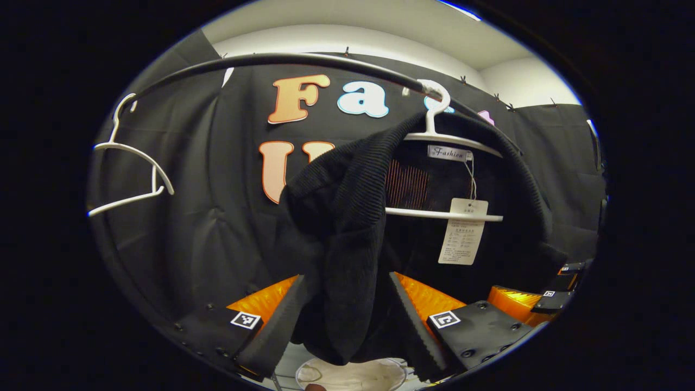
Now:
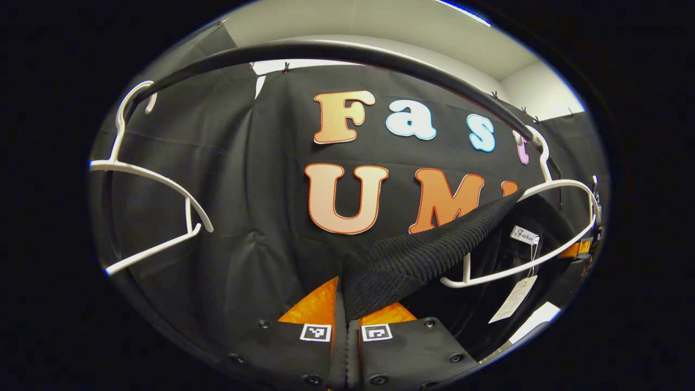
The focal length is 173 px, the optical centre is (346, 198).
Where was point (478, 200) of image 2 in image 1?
hidden
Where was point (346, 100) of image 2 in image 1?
[302, 83]
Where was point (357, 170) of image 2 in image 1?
[305, 146]
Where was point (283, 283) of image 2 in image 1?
[245, 259]
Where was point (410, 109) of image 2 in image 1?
[364, 89]
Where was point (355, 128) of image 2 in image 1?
[307, 109]
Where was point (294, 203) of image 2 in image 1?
[252, 181]
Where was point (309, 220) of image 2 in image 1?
[263, 194]
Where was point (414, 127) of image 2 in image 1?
[365, 106]
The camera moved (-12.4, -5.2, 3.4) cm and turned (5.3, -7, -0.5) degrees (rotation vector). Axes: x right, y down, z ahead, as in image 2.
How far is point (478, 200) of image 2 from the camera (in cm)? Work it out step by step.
Match in image 1: hidden, so can't triangulate
Depth by eye: about 59.8 cm
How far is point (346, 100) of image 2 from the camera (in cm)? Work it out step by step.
Match in image 1: (302, 83)
Lens distortion: too large to triangulate
Depth by eye: about 68.6 cm
